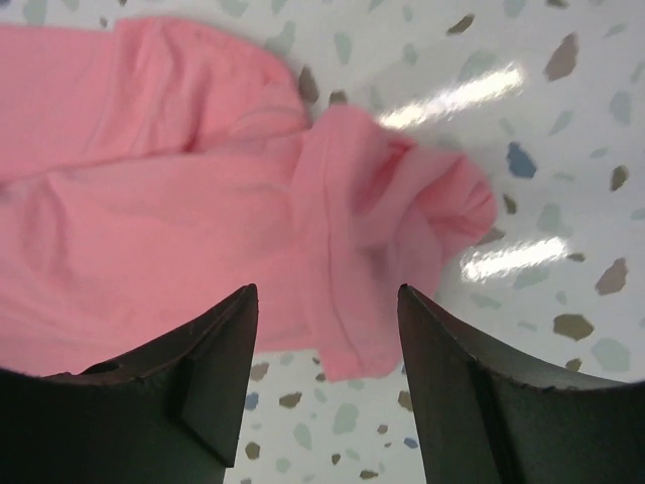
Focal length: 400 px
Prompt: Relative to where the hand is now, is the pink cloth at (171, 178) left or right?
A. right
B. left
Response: B.

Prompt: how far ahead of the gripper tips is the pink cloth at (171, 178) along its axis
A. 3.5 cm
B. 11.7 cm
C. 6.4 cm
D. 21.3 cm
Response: B.

